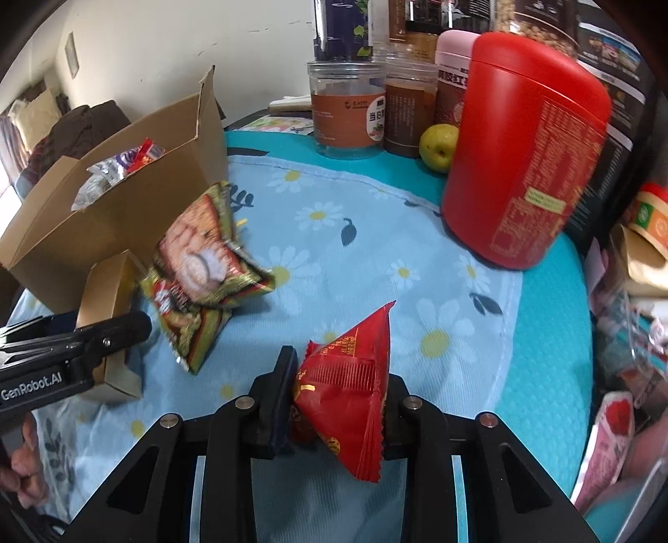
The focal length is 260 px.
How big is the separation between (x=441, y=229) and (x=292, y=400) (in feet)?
0.525

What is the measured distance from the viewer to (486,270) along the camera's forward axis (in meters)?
0.155

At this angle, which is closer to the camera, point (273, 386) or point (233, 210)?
point (273, 386)

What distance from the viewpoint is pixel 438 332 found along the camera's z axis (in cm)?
12.4

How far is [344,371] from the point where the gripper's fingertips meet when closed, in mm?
49

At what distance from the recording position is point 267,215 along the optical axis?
7.90 inches

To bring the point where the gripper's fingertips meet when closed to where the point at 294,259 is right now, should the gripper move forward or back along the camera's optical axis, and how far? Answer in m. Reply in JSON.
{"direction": "forward", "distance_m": 0.040}

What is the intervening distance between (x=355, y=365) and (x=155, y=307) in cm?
12.0

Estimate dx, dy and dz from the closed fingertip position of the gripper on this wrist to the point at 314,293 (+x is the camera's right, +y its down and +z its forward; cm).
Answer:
(-1.0, -3.1, 2.4)

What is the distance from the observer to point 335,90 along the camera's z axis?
194 millimetres

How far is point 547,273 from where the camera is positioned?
0.485 feet

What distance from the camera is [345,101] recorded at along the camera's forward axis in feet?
0.660

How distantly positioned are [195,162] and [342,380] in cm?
14.6

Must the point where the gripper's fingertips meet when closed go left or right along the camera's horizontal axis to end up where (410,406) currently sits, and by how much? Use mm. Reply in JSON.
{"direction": "right", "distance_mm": 25}

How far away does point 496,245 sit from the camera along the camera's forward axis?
141mm

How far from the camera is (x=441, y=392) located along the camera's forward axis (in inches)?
4.01

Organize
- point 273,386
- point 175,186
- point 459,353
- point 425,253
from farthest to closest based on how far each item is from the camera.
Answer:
point 425,253
point 175,186
point 459,353
point 273,386

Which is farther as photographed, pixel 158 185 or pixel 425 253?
pixel 425 253

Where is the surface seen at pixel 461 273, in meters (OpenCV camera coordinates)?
(0.085, -0.007, 0.150)

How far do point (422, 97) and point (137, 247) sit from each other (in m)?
0.298

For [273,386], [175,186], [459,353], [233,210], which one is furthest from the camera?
[233,210]

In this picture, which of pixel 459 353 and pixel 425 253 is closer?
pixel 459 353

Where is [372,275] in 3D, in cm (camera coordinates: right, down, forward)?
(2.7, -0.6, 15.9)

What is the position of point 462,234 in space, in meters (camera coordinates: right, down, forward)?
(0.094, -0.035, 0.163)

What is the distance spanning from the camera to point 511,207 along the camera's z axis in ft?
0.386

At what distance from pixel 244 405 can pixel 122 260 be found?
147 millimetres

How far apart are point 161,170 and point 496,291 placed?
0.226 m
